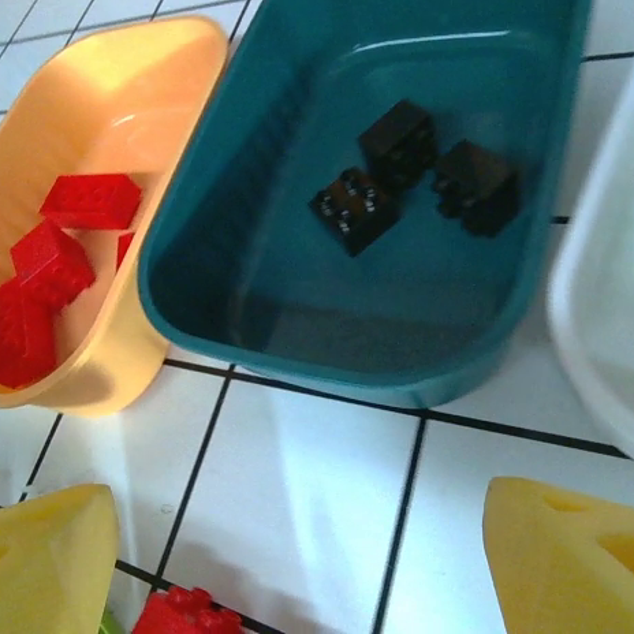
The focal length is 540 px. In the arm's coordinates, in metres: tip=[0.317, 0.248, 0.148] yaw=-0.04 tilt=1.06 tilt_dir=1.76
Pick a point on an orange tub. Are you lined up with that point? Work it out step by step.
Orange tub: pixel (116, 101)
Spot straight below the gripper: (433, 578)
Error right in the image: about -0.173 m
Error up in the image: about 0.314 m
Image right, in the arm's axes = (cos(yaw), sin(yaw)) = (cos(-0.04), sin(-0.04)) = (0.999, -0.040)
Image up, in the arm's axes = (-sin(yaw), cos(yaw)) = (0.040, 0.999)
Move = error right * image right + error up * image up = -0.173 * (0.999, -0.040) + 0.314 * (0.040, 0.999) = (-0.160, 0.321) m
New position = tip + move = (0.317, 0.248) + (-0.160, 0.321) = (0.157, 0.569) m
Length of the move = sqrt((-0.160)^2 + 0.321^2) = 0.359 m
Lined up (within 0.02 m)? 0.359 >= 0.02, so no
